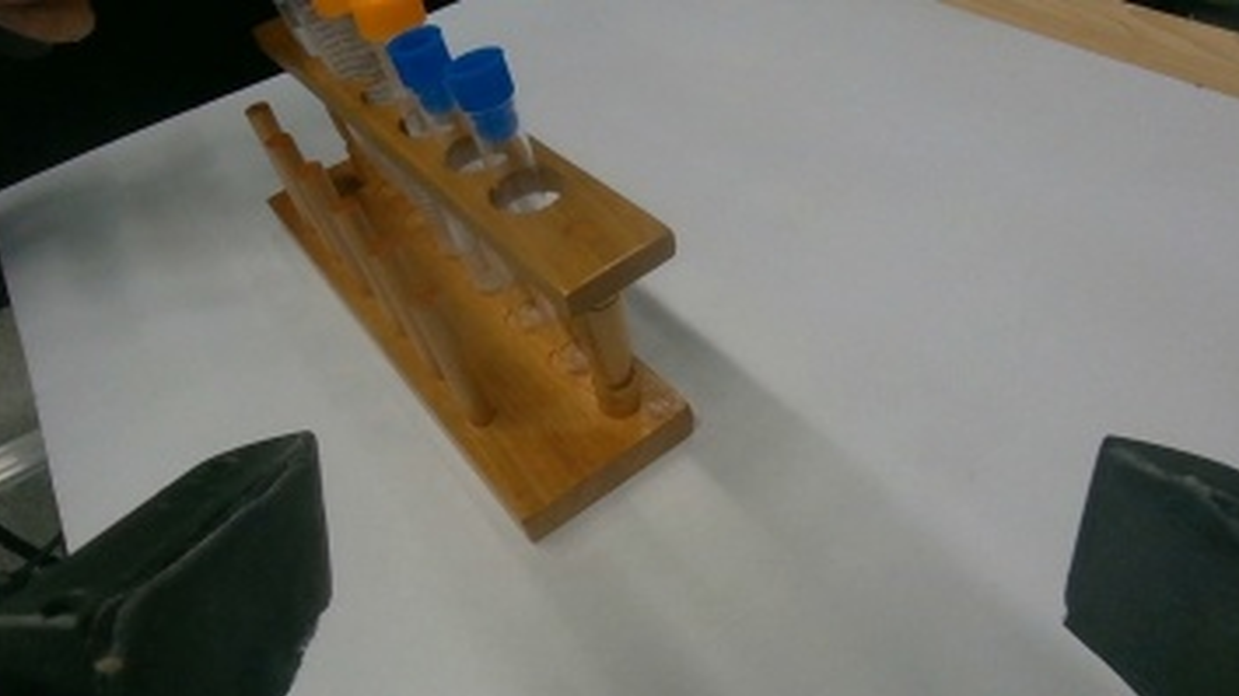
gripper aperture needed for the cap seen at 477,78, in metres? Number only. Answer: 0.014
Nearer to camera: the wooden rack seen at 554,410, or the cap seen at 477,78? Answer: cap
